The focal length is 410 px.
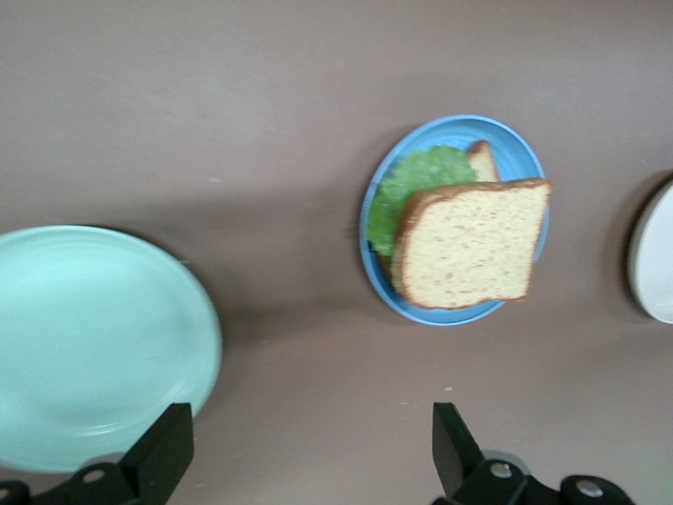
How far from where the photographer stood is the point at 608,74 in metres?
0.423

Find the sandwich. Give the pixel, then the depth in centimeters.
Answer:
[470, 256], 34.9 centimeters

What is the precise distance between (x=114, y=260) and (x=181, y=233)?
0.053 meters

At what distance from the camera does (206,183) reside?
32.8cm

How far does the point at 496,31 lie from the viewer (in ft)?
1.228

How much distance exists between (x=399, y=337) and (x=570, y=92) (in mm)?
307

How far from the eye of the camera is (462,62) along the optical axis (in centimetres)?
37.1

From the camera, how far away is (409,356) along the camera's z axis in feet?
1.411

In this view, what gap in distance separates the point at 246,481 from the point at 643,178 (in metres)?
0.553

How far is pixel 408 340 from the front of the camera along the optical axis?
0.426 metres

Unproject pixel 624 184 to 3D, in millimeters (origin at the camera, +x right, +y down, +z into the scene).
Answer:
(328, -84, 466)

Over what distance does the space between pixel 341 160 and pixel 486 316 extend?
0.781 feet

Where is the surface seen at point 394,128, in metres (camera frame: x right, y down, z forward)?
(0.049, -0.116, 0.367)

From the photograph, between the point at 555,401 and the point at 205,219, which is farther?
the point at 555,401

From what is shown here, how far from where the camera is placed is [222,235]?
0.341 m

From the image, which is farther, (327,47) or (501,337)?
(501,337)

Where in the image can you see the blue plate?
[426,314]

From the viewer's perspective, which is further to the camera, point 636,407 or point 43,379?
point 636,407

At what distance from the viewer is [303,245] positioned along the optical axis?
1.201 feet
